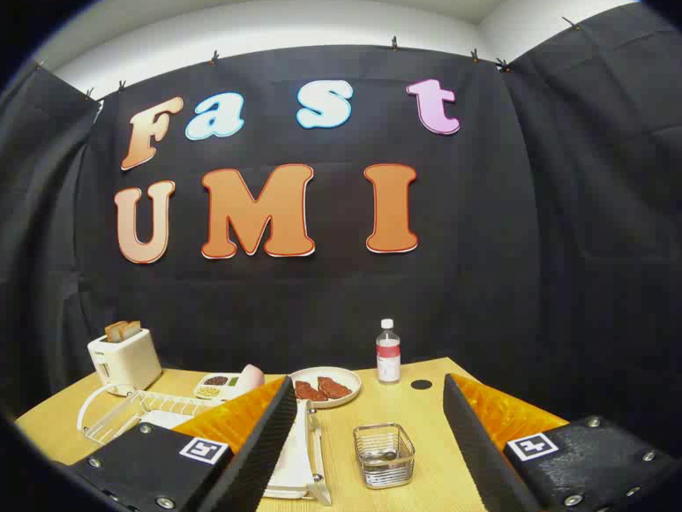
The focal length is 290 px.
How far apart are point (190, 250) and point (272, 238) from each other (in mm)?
266

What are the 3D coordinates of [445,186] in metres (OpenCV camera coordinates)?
(0.314, -0.246, 0.820)

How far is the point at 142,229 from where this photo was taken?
788 millimetres

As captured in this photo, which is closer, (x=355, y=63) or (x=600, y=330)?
(x=600, y=330)

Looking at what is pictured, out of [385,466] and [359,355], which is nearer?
[385,466]

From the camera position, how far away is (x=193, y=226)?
792 mm

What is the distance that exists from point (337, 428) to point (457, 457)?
0.755 ft

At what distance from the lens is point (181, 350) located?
793 mm

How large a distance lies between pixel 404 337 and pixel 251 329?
453 millimetres

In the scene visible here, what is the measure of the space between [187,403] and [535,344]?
3.256 feet

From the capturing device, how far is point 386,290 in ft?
2.655

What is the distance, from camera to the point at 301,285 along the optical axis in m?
0.801

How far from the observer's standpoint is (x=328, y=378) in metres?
0.657

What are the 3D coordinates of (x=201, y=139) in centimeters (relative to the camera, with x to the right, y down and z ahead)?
(-46.5, -43.7, 79.7)

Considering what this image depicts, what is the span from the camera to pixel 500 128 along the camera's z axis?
78.2 cm

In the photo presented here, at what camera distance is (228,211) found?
2.609 ft

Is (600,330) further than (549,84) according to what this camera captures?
No
